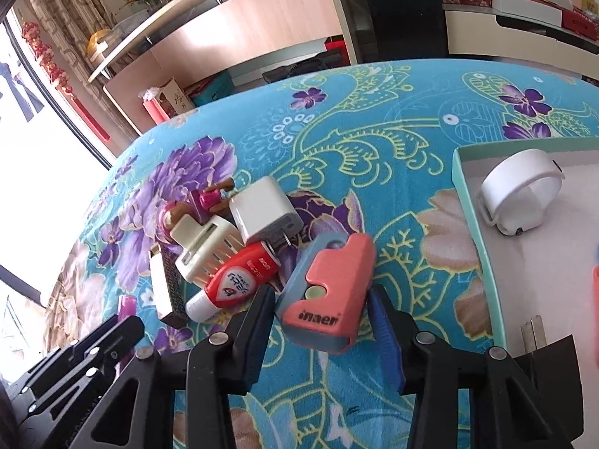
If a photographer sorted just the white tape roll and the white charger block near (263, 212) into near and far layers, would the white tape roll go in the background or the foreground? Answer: The foreground
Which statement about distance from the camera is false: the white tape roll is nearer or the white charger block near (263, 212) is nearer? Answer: The white charger block is nearer
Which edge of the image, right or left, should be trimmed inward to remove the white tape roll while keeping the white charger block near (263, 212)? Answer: Right
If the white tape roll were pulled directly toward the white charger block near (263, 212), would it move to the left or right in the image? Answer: Left
